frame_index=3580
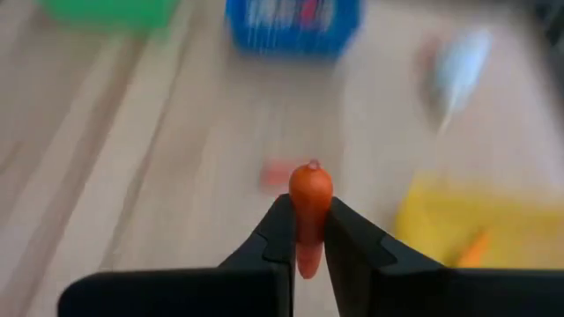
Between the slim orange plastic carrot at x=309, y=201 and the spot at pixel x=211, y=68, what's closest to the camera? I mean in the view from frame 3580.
Closer: the slim orange plastic carrot at x=309, y=201
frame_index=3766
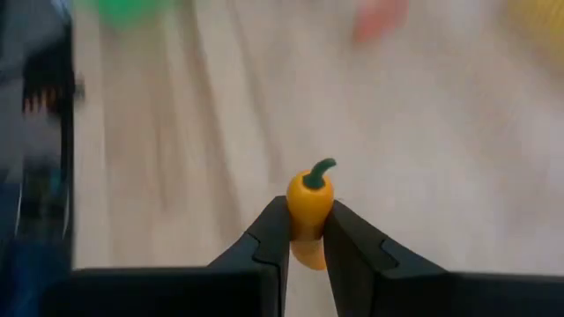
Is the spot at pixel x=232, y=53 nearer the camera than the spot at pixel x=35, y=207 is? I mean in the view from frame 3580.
No.
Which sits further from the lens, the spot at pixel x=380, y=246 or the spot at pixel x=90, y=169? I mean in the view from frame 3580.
That would be the spot at pixel x=90, y=169.
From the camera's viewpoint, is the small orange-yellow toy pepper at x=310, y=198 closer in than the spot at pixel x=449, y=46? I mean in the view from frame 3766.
Yes.
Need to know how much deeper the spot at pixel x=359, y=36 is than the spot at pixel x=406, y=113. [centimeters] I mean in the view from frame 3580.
The spot at pixel x=359, y=36 is farther by 5.2 cm.
